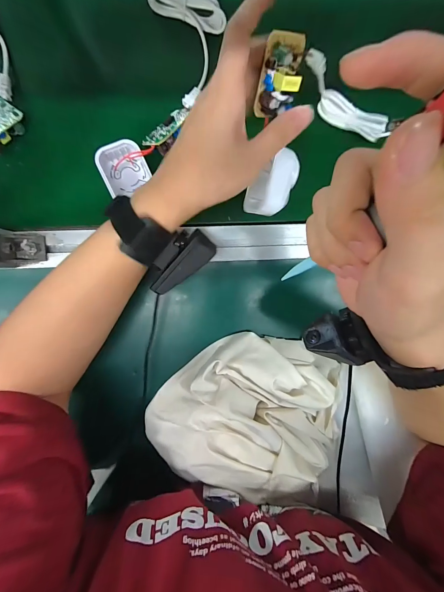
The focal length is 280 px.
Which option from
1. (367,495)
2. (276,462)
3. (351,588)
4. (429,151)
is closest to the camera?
(429,151)

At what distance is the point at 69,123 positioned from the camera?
0.346 metres

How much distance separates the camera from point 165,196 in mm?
213

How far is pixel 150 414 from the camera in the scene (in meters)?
0.318

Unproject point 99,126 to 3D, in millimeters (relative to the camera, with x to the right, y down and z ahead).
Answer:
(-164, -227, 376)

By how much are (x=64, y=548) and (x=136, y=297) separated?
8.59 inches

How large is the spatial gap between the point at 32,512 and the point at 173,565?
104 mm

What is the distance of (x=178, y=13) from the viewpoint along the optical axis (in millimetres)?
295

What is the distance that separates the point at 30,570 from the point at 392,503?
35.1 centimetres

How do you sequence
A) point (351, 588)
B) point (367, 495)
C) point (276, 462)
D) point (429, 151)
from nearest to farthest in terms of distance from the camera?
1. point (429, 151)
2. point (351, 588)
3. point (276, 462)
4. point (367, 495)

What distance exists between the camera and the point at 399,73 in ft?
0.313

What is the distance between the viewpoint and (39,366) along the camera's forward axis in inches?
9.55

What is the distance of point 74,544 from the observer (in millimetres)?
212

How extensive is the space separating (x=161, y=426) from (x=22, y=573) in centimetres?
15.5

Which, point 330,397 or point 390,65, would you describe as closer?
point 390,65

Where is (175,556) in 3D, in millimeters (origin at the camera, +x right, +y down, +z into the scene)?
(-33, 190, 209)

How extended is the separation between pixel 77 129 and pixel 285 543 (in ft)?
1.591

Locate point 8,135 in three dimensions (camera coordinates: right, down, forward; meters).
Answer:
(-0.224, -0.170, 0.300)

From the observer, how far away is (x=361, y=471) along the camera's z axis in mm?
337

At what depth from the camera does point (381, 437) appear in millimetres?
321

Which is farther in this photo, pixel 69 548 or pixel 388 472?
pixel 388 472

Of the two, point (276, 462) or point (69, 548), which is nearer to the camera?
point (69, 548)
